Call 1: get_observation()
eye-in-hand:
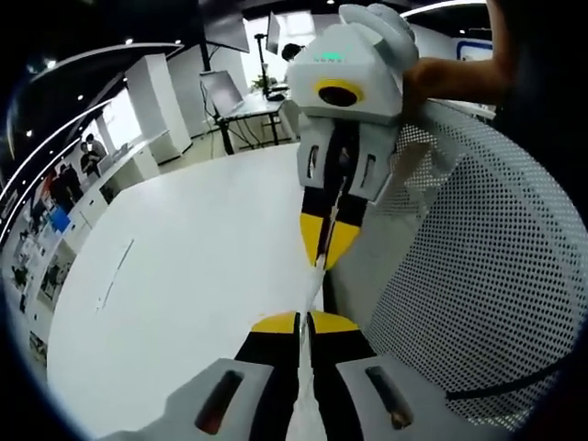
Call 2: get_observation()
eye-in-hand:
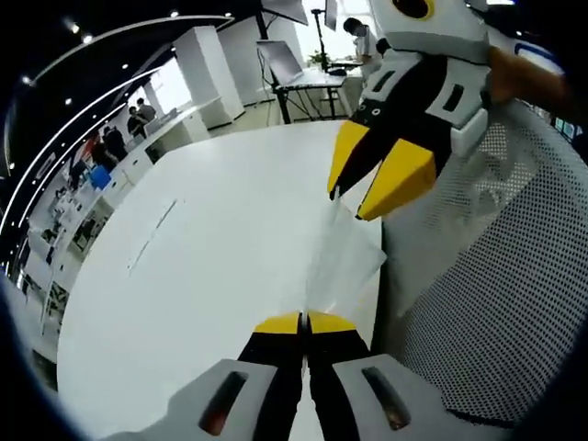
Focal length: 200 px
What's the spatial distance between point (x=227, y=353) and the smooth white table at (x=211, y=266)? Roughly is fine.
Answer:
Somewhere around 166 mm.
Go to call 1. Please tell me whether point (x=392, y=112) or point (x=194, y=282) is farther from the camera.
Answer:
Point (x=194, y=282), I'd say.
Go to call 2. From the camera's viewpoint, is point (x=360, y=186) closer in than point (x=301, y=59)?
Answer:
yes
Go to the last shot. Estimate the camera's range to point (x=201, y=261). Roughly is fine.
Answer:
Approximately 347 mm.
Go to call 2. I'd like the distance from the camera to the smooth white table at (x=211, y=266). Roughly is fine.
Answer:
Approximately 333 mm.
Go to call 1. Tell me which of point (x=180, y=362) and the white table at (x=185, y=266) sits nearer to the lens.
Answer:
The nearer one is point (x=180, y=362).
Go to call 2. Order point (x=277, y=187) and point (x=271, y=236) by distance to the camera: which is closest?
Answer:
I'd say point (x=271, y=236).
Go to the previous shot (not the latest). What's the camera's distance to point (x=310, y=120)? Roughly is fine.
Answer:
The camera is 139 mm from point (x=310, y=120).
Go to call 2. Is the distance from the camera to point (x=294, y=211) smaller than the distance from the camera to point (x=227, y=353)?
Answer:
no
